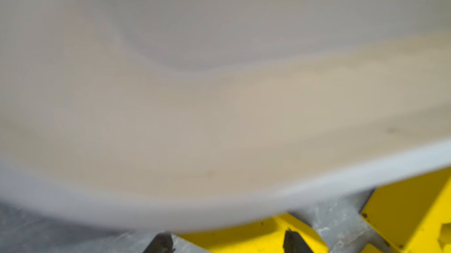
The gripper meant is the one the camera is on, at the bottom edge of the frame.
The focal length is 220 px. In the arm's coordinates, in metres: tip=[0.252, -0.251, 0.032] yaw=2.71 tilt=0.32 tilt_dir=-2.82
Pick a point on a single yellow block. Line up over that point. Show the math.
Single yellow block: pixel (248, 250)
Where the gripper would land: (217, 225)
Gap right in the picture ≈ 0.016 m
Gap up in the picture ≈ -0.015 m
Picture right, in the arm's axes = (cos(yaw), sin(yaw)) = (cos(2.71), sin(2.71)) = (-0.908, 0.418)
Picture up, in the arm's axes = (-sin(yaw), cos(yaw)) = (-0.418, -0.908)
Move = gap right × picture right + gap up × picture up = 0.016 × (-0.908, 0.418) + (-0.015) × (-0.418, -0.908) = (-0.008, 0.020) m
New position = tip + move = (0.252, -0.251) + (-0.008, 0.020) = (0.244, -0.231) m
Distance to move = √((-0.008)² + 0.020²) = 0.022 m
Lined up before the move (within 0.02 m)? 0.022 ≥ 0.02, so no
